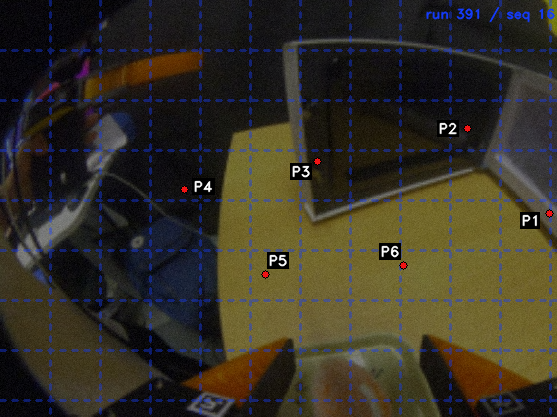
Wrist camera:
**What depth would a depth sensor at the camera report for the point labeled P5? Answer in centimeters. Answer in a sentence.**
The distance between the lens and the point labeled P5 is 31.4 centimeters.

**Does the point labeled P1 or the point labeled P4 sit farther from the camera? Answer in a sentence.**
Comparing how far the point labeled P1 and the point labeled P4 are from the camera, the farther is the point labeled P4.

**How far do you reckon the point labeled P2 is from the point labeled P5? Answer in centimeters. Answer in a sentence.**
Measured in 3D, the distance from the point labeled P2 to the point labeled P5 is 38.9 centimeters.

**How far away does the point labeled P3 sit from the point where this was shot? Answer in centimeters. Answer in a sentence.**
In this image, the depth of the point labeled P3 is roughly 27.3 centimeters.

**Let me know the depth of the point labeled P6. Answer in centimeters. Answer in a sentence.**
Looking through the camera, the point labeled P6 is about 27.2 centimeters away.

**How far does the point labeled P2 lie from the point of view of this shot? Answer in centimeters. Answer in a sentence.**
Looking through the camera, the point labeled P2 is about 29.4 centimeters away.

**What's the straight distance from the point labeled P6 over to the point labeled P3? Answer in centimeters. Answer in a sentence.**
The 3D distance between the point labeled P6 and the point labeled P3 comes to 17.7 centimeters.

